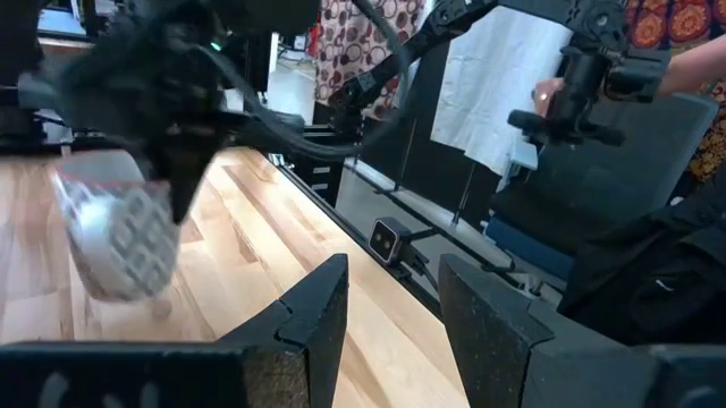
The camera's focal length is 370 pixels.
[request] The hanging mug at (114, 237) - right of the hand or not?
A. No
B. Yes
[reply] A. No
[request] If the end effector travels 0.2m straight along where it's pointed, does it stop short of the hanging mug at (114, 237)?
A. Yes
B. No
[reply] B. No
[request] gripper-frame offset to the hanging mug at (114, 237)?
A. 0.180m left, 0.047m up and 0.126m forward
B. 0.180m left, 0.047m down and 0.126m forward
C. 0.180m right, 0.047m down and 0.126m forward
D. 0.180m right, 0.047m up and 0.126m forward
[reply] B. 0.180m left, 0.047m down and 0.126m forward
